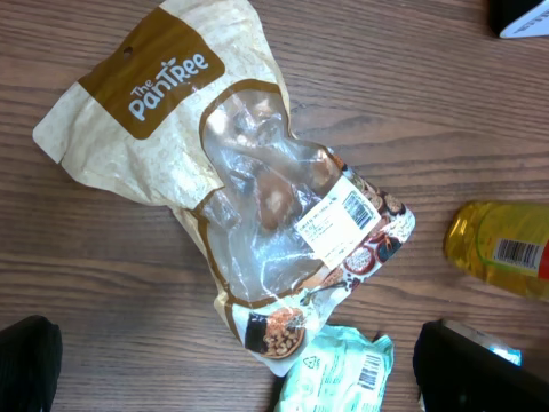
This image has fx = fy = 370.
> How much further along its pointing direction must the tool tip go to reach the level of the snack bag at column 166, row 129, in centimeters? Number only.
12.7
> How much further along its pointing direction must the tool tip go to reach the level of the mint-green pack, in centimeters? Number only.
11.2
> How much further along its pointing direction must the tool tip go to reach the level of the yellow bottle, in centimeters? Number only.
12.4
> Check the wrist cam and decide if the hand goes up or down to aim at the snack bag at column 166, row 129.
up
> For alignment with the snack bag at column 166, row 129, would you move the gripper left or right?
left
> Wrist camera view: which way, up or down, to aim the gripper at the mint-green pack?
down
